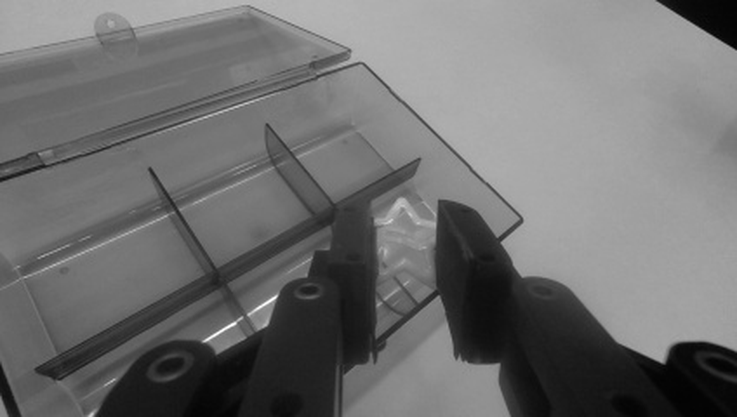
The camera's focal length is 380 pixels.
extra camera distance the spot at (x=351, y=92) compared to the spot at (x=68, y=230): 5.9 centimetres
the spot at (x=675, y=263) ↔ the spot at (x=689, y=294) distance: 2.1 centimetres
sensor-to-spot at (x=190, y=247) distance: 16.9 centimetres
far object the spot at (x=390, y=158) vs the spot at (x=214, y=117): the spot at (x=390, y=158)
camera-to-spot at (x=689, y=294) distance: 23.4 centimetres
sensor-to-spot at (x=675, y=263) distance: 24.5 centimetres
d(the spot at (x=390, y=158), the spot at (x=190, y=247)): 12.4 centimetres
